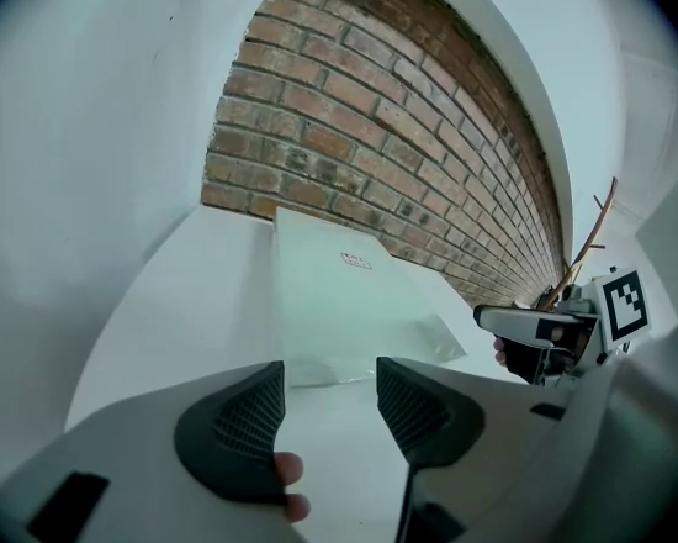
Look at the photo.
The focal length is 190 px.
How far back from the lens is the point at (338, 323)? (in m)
~0.166 m
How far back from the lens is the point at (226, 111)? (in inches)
~9.7 in
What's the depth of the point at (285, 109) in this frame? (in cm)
~27.9 cm
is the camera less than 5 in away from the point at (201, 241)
no
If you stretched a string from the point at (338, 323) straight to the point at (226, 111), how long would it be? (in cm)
~41.0 cm
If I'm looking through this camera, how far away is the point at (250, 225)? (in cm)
~34.8 cm
